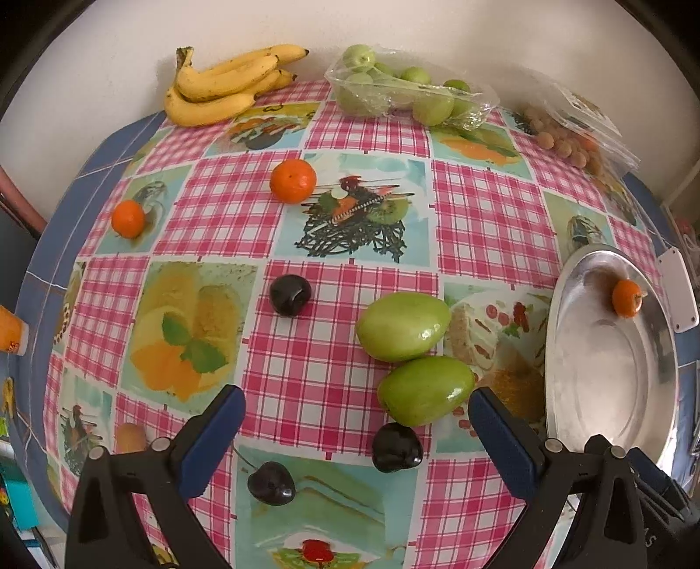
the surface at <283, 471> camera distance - 5 inches.
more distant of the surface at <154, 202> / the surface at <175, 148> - The surface at <175, 148>.
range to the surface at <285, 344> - 7 inches.
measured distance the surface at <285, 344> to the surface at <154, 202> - 9 inches.
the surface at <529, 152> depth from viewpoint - 10 inches.
